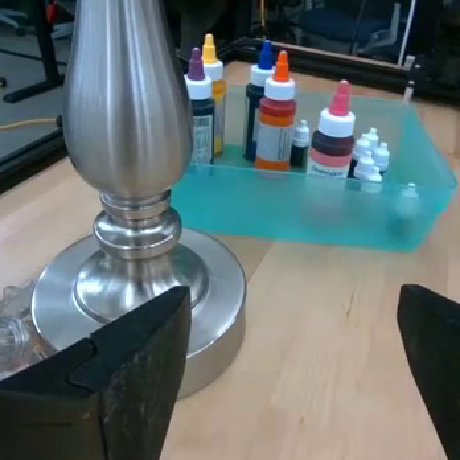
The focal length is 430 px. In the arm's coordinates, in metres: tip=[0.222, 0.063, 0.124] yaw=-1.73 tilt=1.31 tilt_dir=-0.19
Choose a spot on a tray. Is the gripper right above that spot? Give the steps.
Tray: pixel (311, 206)
Spot straight below the gripper: below the image
Offset right in the image ≈ 0.039 m
Offset up in the image ≈ 0.209 m
Image right, in the arm's axes = (cos(yaw), sin(yaw)) = (cos(-1.73), sin(-1.73)) = (-0.159, -0.987)
Image up, in the arm's axes = (-sin(yaw), cos(yaw)) = (0.987, -0.159)
Move = offset right * image right + offset up * image up = 0.039 * (-0.159, -0.987) + 0.209 * (0.987, -0.159) = (0.200, -0.072) m
New position = tip + move = (0.222, 0.063) + (0.200, -0.072) = (0.422, -0.009) m
Distance to move = sqrt(0.200^2 + (-0.072)^2) = 0.213 m
Lined up (within 0.02 m)? 0.213 >= 0.02, so no
